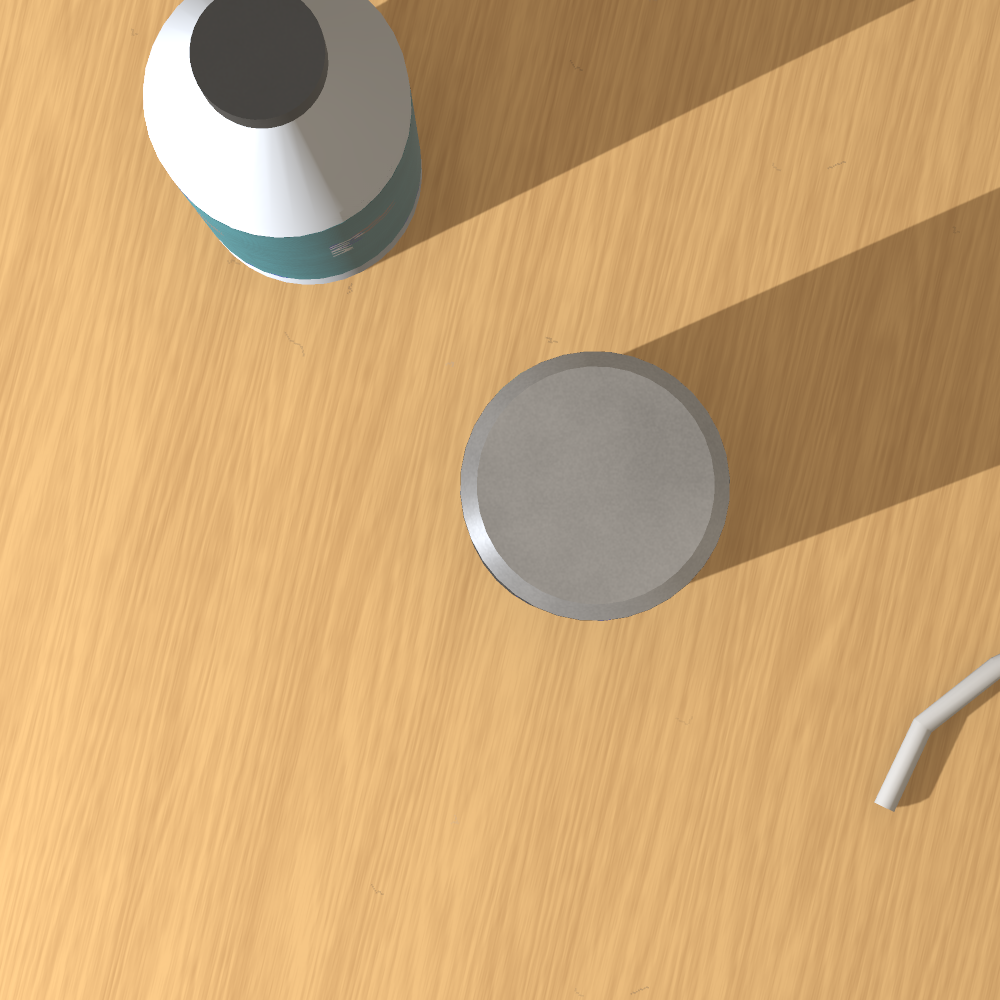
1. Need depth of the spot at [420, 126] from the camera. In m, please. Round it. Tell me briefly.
Around 0.87m.
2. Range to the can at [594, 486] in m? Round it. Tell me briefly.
0.74m.
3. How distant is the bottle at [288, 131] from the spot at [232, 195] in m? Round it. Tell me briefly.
About 0.03m, straight-line.
